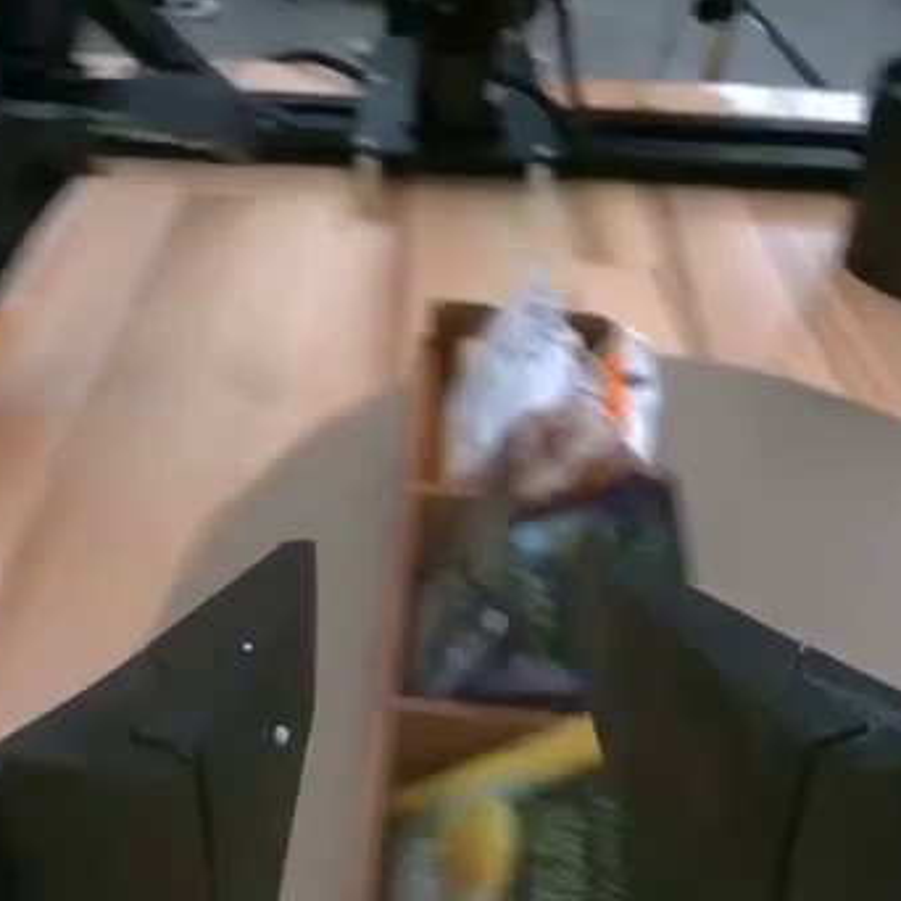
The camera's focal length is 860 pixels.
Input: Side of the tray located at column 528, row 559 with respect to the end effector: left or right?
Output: right
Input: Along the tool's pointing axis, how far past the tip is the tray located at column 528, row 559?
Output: around 120mm
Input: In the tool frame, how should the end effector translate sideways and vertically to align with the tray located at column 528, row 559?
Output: right: 33mm, down: 64mm
